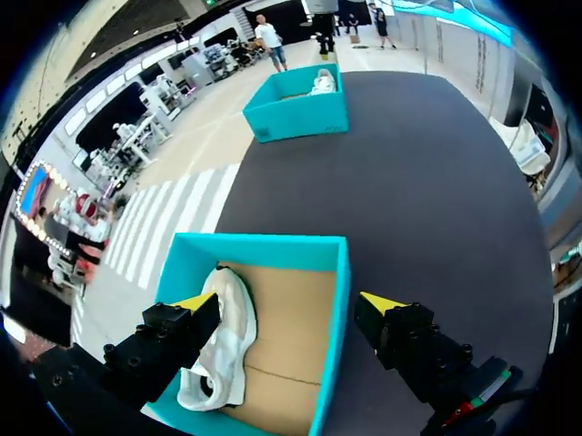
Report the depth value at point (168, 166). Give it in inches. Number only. 107.8
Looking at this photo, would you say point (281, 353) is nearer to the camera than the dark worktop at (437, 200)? Yes
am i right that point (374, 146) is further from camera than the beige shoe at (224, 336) Yes
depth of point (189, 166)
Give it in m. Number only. 2.392
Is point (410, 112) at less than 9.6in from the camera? No
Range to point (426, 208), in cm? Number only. 33.0
